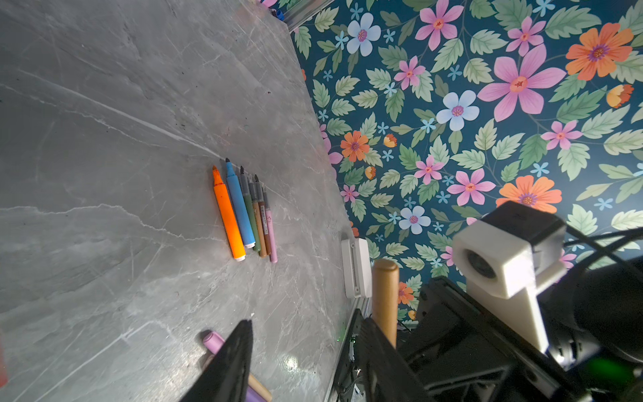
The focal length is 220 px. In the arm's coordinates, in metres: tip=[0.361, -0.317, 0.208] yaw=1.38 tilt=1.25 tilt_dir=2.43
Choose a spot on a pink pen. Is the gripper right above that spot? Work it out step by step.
Pink pen: pixel (269, 214)
Going straight down, the gripper lands at: (112, 336)
Offset right in the picture ≈ 0.153 m
Offset up in the picture ≈ 0.162 m
Picture right, in the arm's axes = (cos(yaw), sin(yaw)) = (cos(1.38), sin(1.38)) = (0.190, 0.982)
Picture up, in the arm's axes = (-sin(yaw), cos(yaw)) = (-0.982, 0.190)
Move = offset right × picture right + offset up × picture up = 0.153 × (0.190, 0.982) + 0.162 × (-0.982, 0.190) = (-0.130, 0.181) m
Target = tip + move = (0.361, -0.317) + (-0.130, 0.181) = (0.231, -0.136) m
Distance to move = √((-0.130)² + 0.181²) = 0.223 m
Lined up (within 0.02 m)? 0.223 ≥ 0.02, so no
